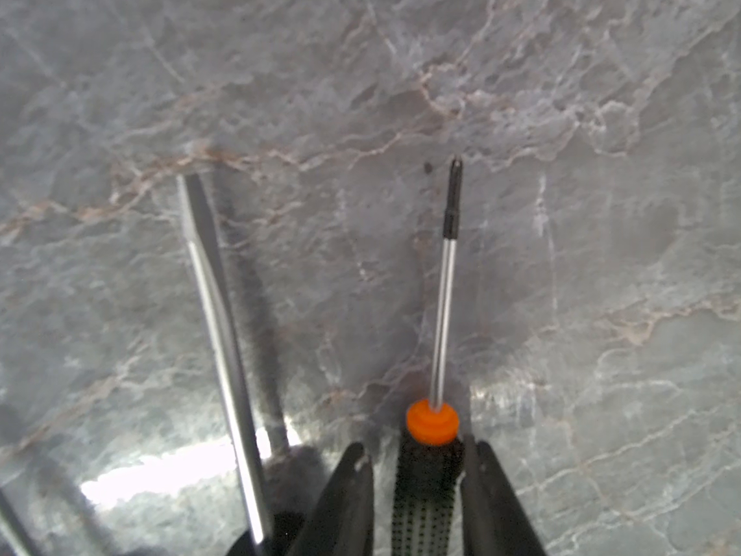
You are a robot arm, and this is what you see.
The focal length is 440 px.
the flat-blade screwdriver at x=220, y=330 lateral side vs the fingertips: left
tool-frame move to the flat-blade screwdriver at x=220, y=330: left by 4.0 cm; up by 3.0 cm; forward by 0.7 cm
